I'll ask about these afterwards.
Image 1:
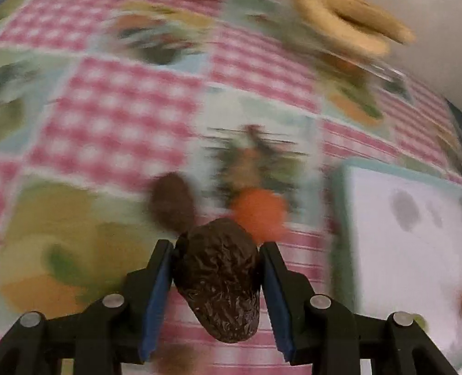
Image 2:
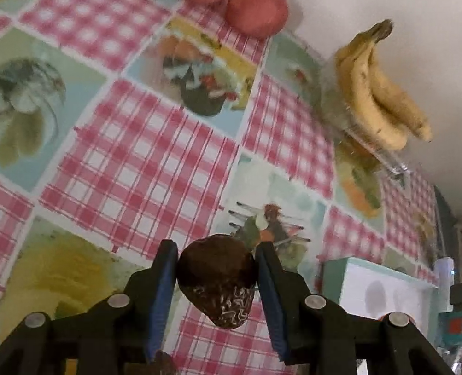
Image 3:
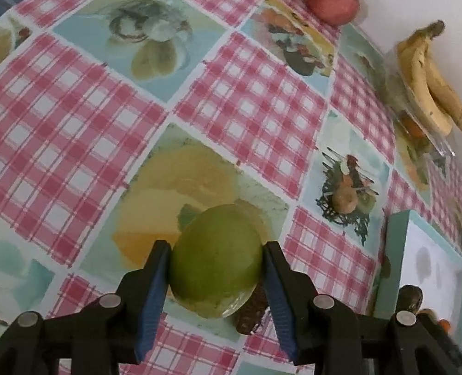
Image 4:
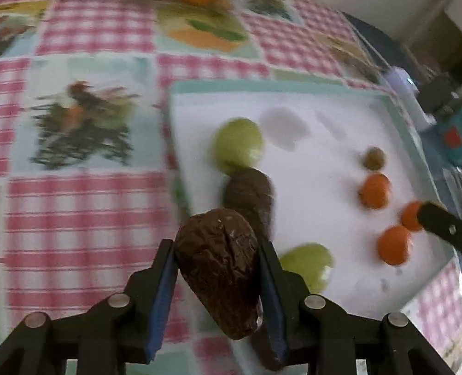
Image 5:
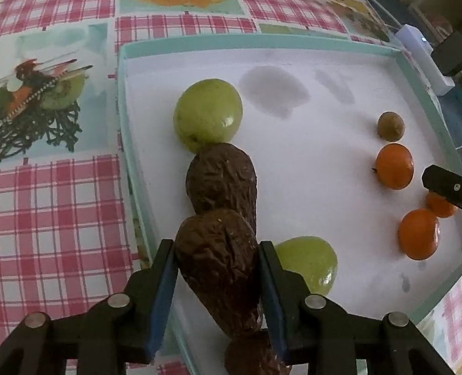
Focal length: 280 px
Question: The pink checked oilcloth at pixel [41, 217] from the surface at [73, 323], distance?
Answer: About 9.4 cm.

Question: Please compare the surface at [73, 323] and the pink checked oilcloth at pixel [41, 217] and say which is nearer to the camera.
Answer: The surface at [73, 323].

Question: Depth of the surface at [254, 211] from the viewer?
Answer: About 14.9 cm.

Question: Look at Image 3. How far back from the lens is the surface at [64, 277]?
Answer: About 13.6 cm.

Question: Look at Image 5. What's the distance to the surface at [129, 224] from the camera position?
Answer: About 15.0 cm.

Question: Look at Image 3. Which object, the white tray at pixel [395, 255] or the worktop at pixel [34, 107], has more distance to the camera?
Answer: The white tray.

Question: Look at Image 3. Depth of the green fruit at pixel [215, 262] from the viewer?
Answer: About 10.7 cm.

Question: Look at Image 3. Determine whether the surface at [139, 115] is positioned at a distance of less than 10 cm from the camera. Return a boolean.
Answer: False

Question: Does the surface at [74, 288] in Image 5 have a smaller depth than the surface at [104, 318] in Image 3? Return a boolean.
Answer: False

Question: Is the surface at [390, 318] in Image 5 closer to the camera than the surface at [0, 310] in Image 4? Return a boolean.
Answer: True

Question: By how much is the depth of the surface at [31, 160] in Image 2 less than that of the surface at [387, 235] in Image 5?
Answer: 3.8 cm.

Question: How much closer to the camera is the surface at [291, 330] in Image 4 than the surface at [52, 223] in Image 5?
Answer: 6.5 cm.

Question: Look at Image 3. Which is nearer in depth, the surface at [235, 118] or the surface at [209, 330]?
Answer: The surface at [209, 330].

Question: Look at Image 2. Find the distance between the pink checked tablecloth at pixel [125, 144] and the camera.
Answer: About 20.1 cm.

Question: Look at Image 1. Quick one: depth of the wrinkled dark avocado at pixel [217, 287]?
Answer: About 10.5 cm.

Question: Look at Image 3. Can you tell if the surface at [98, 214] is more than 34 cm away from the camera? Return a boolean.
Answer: False

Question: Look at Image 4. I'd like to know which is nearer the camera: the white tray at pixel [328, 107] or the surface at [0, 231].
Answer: The surface at [0, 231].

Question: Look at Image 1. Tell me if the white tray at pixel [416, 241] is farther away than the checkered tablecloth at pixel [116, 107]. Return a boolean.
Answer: True

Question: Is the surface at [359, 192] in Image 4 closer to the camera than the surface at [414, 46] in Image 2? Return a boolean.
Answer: True

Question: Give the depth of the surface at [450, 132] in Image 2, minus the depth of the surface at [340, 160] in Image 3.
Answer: 17.5 cm.

